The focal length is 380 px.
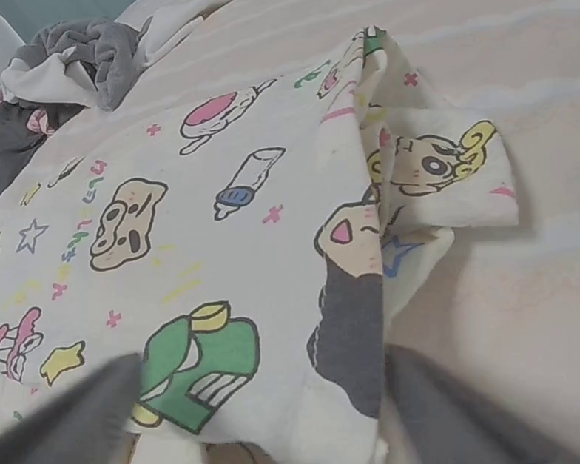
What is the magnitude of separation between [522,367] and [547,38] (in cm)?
16.5

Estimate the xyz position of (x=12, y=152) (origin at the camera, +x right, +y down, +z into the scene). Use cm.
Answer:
(-42.1, -10.7, 48.6)

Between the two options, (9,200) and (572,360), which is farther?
(9,200)

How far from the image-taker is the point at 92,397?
85 millimetres

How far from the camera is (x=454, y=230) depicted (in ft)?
0.450

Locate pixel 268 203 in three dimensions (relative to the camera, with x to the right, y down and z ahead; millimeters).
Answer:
(-7, -9, 124)

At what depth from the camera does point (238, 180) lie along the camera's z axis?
13.9cm

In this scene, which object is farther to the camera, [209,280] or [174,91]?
[174,91]

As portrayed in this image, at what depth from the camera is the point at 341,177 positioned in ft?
0.366

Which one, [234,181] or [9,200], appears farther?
[9,200]

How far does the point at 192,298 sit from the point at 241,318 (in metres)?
0.021

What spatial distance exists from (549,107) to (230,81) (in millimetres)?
244

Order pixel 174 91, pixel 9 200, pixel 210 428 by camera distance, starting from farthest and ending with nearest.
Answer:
1. pixel 9 200
2. pixel 174 91
3. pixel 210 428

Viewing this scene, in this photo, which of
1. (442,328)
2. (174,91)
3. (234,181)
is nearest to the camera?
(442,328)

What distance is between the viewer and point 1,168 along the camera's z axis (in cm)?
46.8

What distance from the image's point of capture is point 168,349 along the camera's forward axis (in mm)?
111

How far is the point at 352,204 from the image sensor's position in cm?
10.7

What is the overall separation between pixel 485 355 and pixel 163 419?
93 mm

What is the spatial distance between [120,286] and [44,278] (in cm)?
5.8

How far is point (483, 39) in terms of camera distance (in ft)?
0.620

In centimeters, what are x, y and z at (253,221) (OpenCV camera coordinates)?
(-1.2, -0.3, 12.3)

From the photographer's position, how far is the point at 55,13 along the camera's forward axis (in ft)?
5.640
